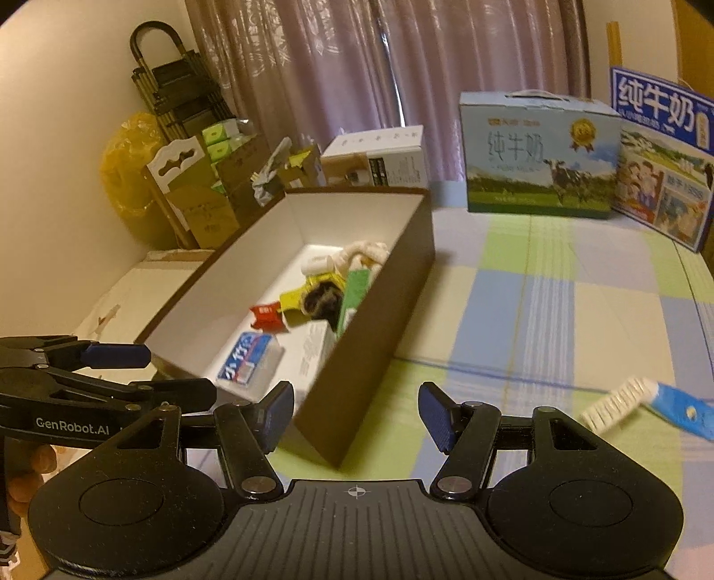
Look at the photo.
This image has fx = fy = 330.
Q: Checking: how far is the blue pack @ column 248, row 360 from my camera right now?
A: About 0.372 metres
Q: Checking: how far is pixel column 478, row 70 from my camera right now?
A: About 0.985 metres
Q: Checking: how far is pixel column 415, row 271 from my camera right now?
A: About 0.386 metres
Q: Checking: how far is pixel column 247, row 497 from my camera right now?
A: About 0.053 metres
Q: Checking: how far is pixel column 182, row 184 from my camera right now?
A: About 1.069 metres
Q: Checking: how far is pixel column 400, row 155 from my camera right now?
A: About 0.479 metres
